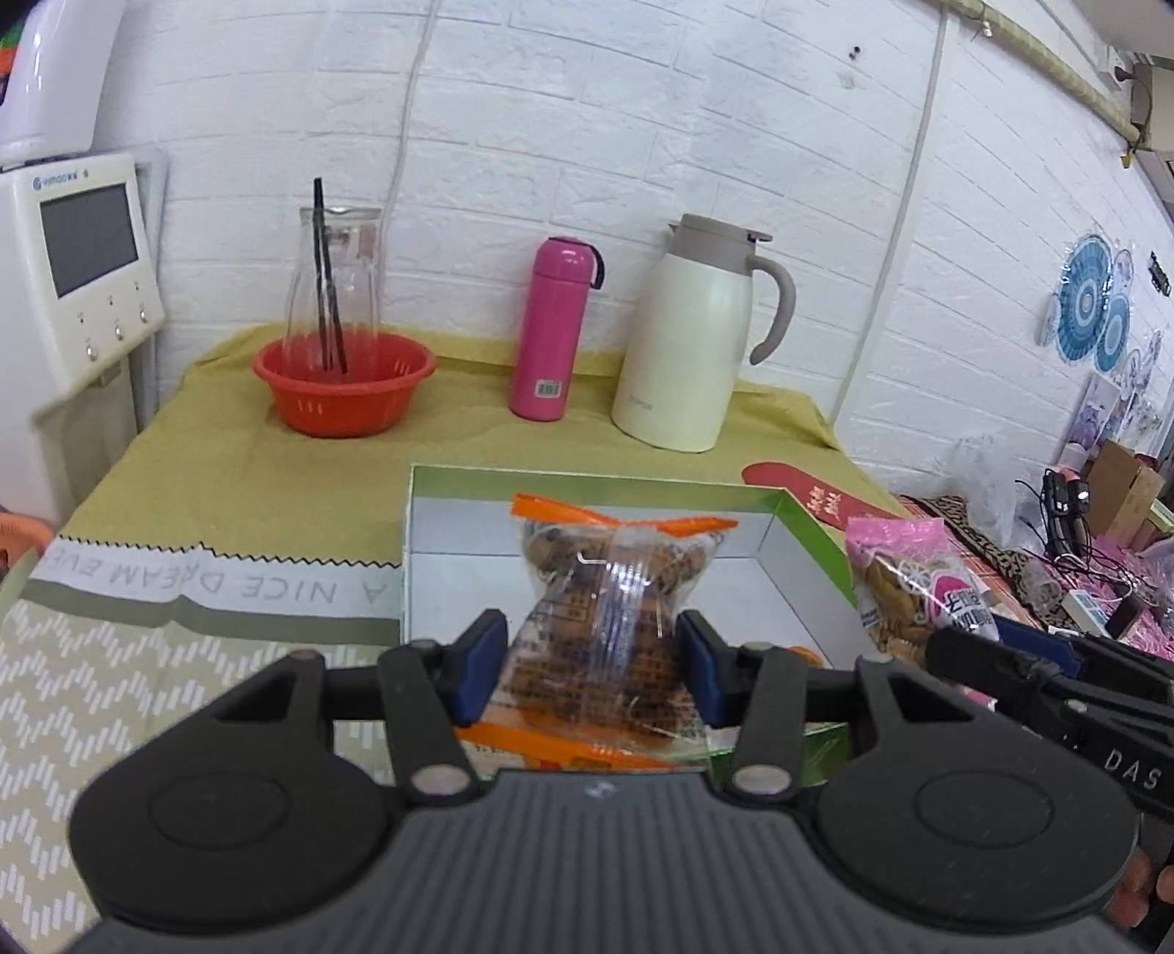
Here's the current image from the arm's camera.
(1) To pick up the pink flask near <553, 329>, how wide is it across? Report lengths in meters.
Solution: My estimate is 0.06 m.
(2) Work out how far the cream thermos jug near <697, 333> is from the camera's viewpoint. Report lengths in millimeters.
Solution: Approximately 557 mm.
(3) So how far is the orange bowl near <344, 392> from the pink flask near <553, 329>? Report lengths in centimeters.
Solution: roughly 23 cm
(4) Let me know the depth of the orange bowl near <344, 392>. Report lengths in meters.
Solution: Somewhere near 0.41 m.
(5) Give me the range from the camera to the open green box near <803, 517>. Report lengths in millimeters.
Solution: I'd say 389 mm.
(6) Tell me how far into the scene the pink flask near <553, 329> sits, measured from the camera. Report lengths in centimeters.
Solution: I'd estimate 56 cm.
